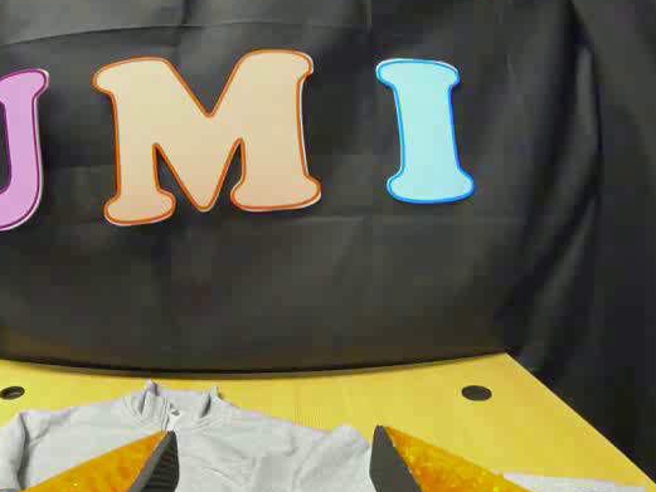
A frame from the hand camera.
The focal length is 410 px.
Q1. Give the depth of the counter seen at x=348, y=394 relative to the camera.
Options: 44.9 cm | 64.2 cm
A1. 64.2 cm

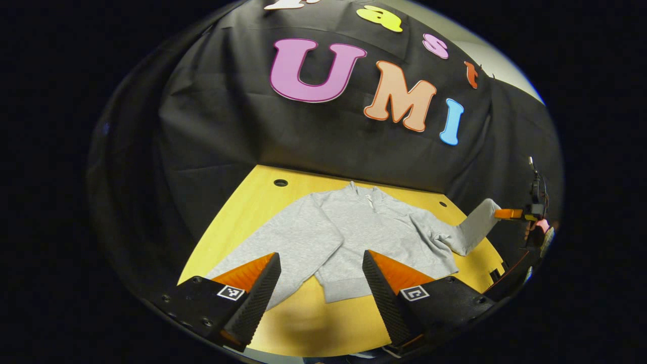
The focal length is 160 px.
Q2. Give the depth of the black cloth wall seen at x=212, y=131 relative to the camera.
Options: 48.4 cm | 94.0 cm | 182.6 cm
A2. 48.4 cm

